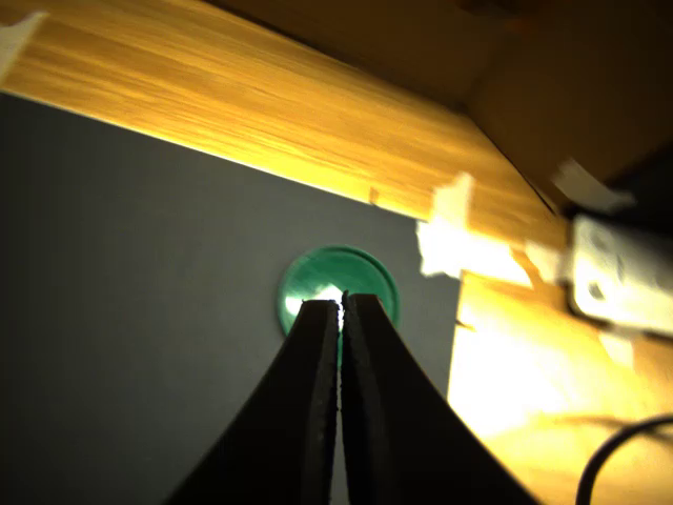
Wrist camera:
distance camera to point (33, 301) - 35.1 cm
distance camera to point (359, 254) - 39.5 cm
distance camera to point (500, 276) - 43.0 cm
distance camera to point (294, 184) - 40.1 cm
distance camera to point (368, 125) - 45.3 cm
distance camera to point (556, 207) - 47.6 cm
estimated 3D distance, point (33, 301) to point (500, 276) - 28.6 cm
